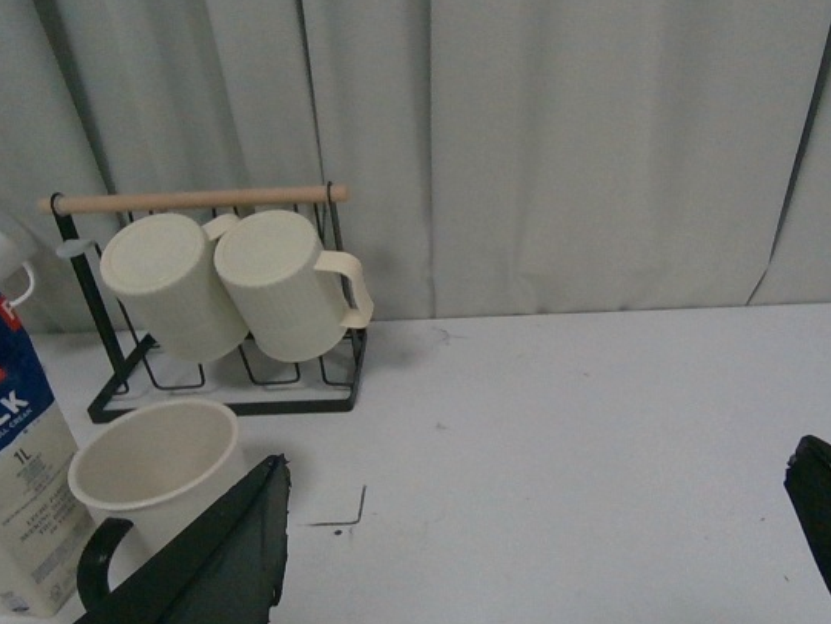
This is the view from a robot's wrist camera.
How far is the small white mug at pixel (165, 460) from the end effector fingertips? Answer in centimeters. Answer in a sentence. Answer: It measures 38.1 centimetres.
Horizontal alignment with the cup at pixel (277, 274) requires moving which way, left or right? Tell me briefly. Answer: Left.
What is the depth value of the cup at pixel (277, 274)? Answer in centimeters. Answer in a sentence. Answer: I'd estimate 42.1 centimetres.
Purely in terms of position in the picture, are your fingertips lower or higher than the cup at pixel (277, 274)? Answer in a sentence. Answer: The fingertips are lower in the picture.
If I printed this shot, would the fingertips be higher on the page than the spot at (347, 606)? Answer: Yes.
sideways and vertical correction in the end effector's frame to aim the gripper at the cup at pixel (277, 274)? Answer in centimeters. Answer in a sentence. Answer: Shift 13.8 centimetres to the left and 11.3 centimetres down.
